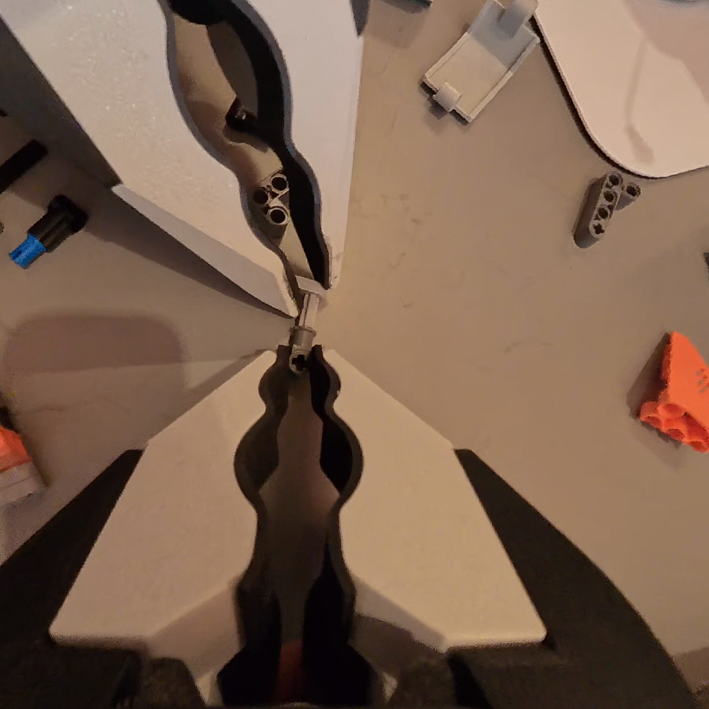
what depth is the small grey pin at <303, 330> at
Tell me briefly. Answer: Around 15.3 cm.
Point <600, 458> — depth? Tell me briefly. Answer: Somewhere near 18.1 cm.
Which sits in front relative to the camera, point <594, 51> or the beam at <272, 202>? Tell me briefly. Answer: The beam at <272, 202> is in front.
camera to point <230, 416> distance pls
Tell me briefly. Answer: 9.9 cm or so.
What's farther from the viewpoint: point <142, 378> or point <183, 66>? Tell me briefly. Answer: Point <183, 66>, I'd say.
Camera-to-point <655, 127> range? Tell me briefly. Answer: Looks like 22.9 cm.
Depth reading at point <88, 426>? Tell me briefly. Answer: About 13.1 cm from the camera.
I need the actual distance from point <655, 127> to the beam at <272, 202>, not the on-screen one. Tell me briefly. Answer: Just about 16.6 cm.
